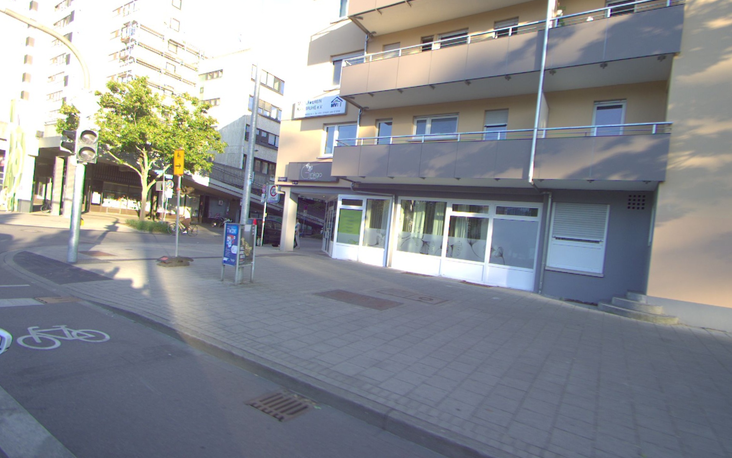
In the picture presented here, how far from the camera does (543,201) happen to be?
445 inches

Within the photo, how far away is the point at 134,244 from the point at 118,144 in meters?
10.6

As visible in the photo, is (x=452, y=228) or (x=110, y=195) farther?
(x=110, y=195)

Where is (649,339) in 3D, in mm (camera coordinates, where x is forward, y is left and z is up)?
(6582, -4980, -1865)

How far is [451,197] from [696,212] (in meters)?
6.41

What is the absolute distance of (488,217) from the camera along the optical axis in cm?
1222

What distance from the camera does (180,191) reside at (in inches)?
1738

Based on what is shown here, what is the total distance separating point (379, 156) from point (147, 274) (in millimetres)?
7495

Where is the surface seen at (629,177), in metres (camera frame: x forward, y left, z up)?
(8.77, -6.10, 1.13)

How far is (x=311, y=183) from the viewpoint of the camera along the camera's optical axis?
640 inches

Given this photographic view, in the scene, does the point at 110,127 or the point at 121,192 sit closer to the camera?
the point at 110,127

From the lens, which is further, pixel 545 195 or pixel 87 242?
pixel 87 242

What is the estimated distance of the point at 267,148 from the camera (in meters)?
49.3

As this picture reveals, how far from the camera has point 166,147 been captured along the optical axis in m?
24.7

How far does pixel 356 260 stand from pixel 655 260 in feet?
31.2

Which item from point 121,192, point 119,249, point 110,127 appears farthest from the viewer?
point 121,192

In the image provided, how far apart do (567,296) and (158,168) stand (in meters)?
30.7

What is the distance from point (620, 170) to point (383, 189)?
7.54 meters

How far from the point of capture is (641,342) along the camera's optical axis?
6.43m

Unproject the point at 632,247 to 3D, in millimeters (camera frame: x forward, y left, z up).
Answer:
(9899, -6997, -467)

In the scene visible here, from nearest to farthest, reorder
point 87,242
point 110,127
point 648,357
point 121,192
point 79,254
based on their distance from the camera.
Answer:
point 648,357 → point 79,254 → point 87,242 → point 110,127 → point 121,192

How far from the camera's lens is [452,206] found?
13.0 metres

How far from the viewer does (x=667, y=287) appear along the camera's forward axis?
8.38 metres
